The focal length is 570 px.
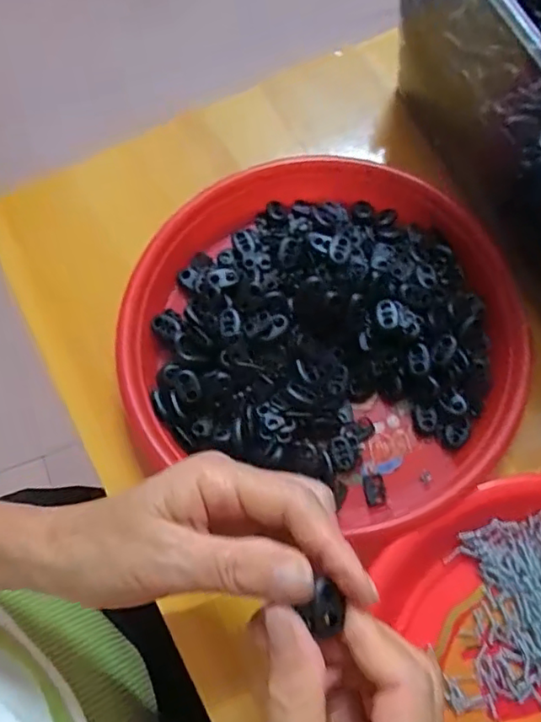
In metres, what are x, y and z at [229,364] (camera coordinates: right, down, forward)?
(-0.024, 0.002, 0.337)

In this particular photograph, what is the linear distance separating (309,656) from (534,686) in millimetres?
171

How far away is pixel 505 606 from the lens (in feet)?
0.992

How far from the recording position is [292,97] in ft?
1.469

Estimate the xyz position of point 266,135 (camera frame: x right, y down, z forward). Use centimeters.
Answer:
(-0.2, -17.3, 44.7)

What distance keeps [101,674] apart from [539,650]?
0.252 metres

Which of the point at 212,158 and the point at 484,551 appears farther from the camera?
the point at 212,158

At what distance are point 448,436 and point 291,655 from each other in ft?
0.592

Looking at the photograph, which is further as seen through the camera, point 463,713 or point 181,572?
point 463,713

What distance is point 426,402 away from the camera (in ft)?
1.111

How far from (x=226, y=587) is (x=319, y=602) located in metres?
0.036

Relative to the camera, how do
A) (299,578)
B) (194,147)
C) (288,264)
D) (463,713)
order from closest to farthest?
(299,578)
(463,713)
(288,264)
(194,147)

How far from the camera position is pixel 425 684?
0.636 ft

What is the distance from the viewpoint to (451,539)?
0.309 metres

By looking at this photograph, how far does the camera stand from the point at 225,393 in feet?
1.101

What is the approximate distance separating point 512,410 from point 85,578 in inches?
9.31

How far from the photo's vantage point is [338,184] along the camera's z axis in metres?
0.389

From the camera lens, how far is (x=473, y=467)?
30.9cm

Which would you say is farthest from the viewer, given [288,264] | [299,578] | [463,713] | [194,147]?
[194,147]

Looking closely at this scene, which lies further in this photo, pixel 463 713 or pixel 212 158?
pixel 212 158

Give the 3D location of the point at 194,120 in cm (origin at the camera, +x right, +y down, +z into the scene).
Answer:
(-5.4, -17.2, 42.3)

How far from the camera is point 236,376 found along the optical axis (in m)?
0.336

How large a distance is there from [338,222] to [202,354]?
4.78 inches
